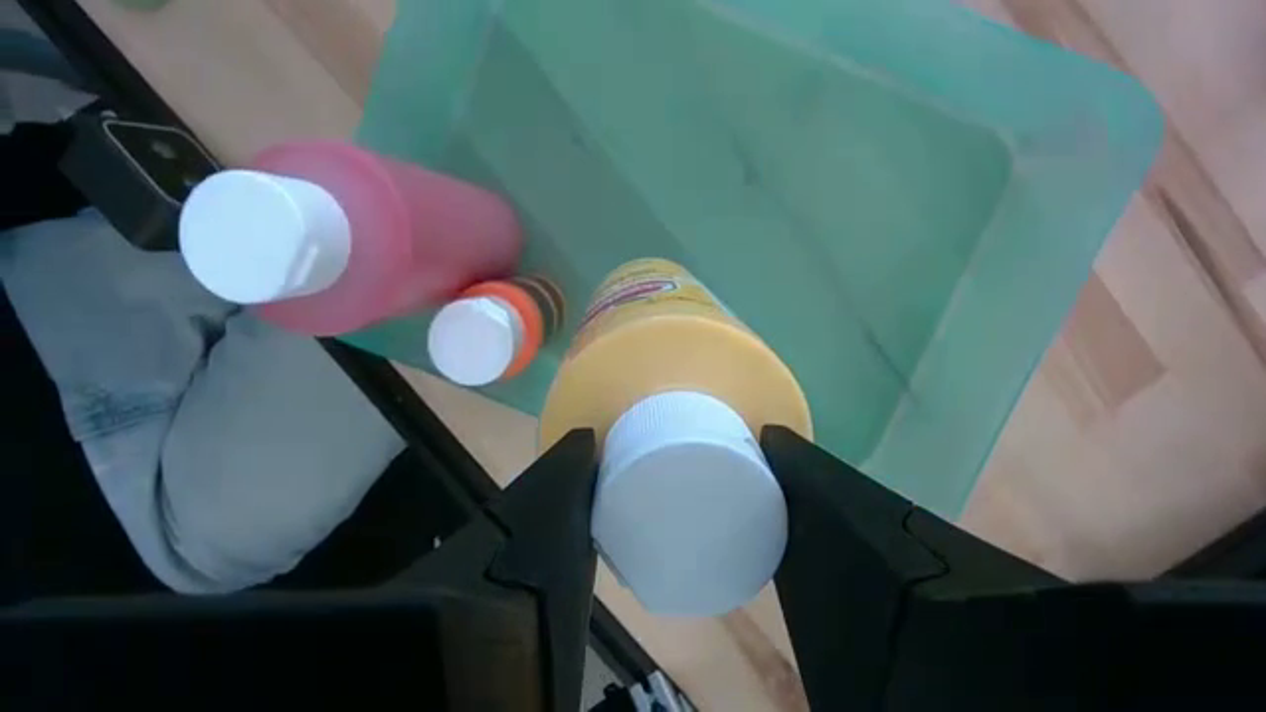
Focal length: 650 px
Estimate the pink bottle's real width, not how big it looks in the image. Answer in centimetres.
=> Approximately 4.7 centimetres.
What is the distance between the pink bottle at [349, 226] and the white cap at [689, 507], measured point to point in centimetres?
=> Approximately 10.8 centimetres.
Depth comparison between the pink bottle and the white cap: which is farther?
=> The pink bottle.
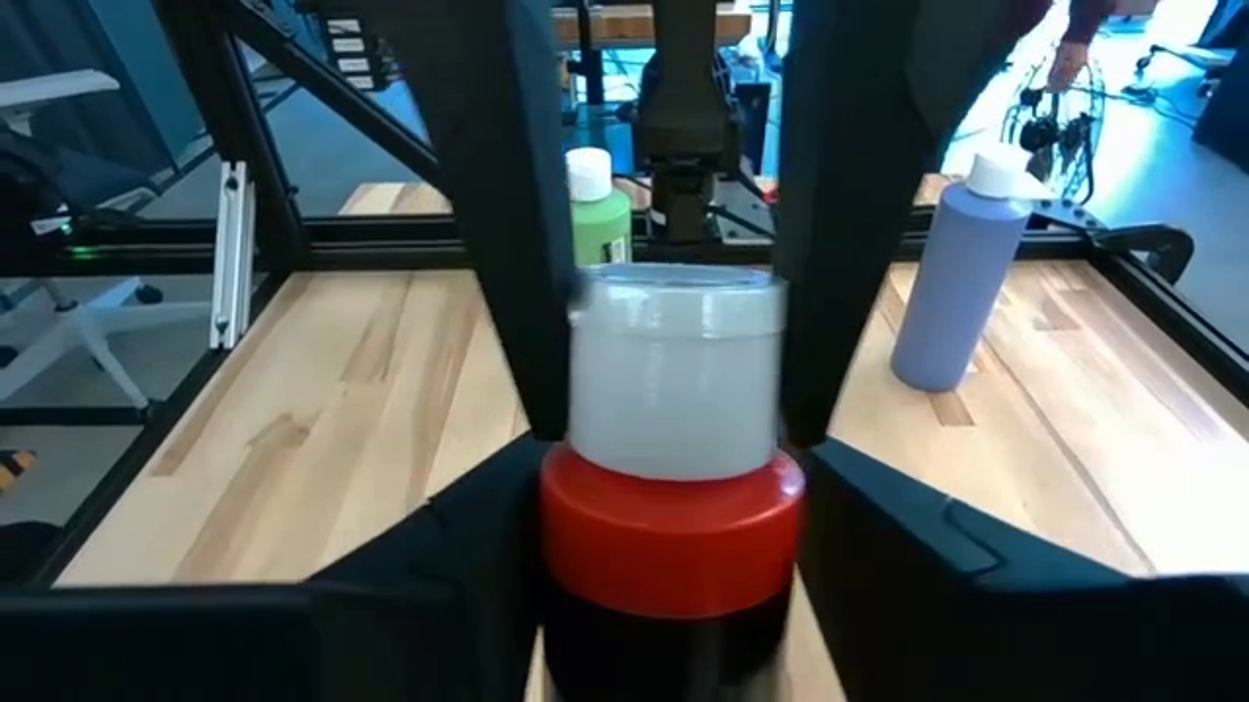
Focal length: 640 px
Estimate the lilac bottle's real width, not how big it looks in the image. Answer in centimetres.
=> Approximately 4.8 centimetres.
